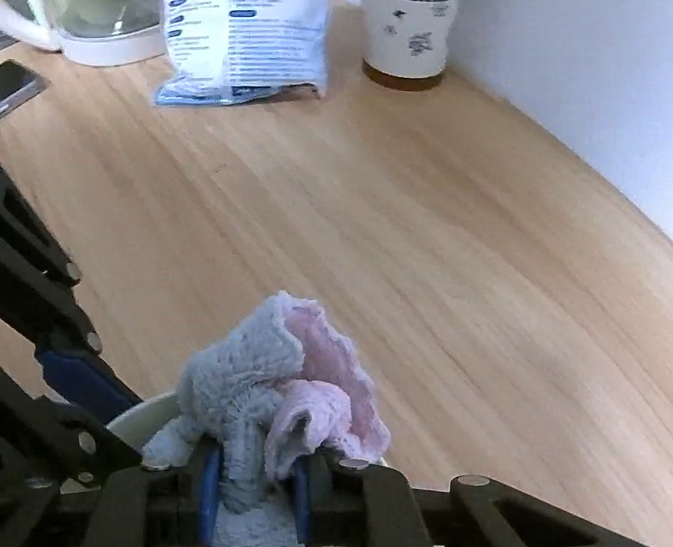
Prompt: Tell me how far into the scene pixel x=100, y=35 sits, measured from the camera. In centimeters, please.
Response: 39.1 centimeters

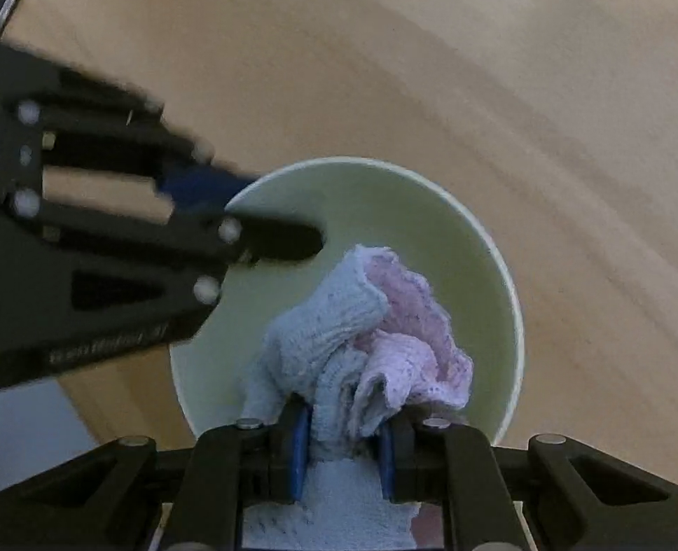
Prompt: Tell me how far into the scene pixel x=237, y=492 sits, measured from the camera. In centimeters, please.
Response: 7.4 centimeters

